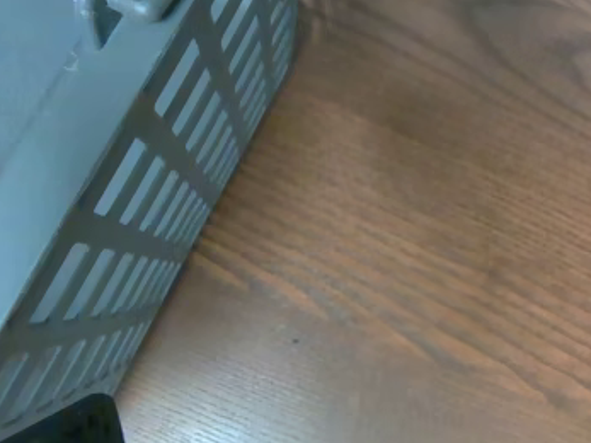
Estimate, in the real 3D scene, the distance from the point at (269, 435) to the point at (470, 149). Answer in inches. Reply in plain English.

The point at (470, 149) lies at a distance from the point at (269, 435) of about 9.5 inches.

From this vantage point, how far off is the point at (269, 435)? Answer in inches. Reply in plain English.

From the lens, the point at (269, 435) is about 14.5 inches away.

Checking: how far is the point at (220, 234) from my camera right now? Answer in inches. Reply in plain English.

The point at (220, 234) appears at a camera distance of 15.4 inches.

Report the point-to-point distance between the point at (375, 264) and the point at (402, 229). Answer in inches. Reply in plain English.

The actual distance between the point at (375, 264) and the point at (402, 229) is close to 1.3 inches.

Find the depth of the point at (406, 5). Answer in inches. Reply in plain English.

The distance from the camera to the point at (406, 5) is 16.1 inches.

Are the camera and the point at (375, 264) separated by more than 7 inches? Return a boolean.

true

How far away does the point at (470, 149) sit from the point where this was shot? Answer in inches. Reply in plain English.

In this image, the depth of the point at (470, 149) is roughly 15.3 inches.

